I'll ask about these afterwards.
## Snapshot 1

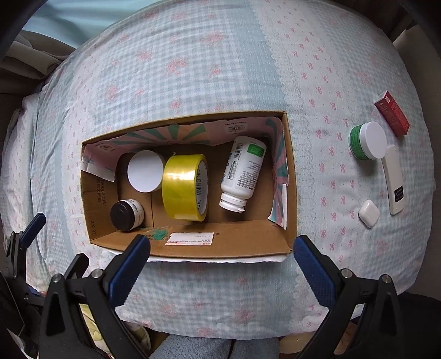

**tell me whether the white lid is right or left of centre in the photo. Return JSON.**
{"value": "left"}

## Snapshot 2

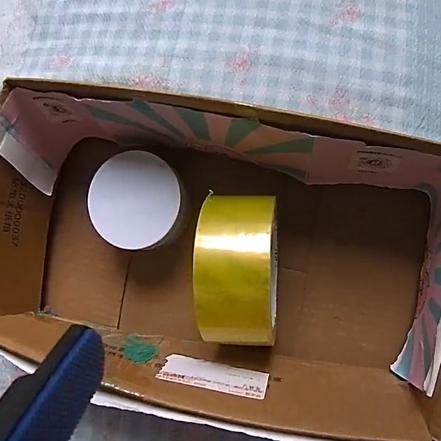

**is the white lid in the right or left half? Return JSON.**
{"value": "left"}

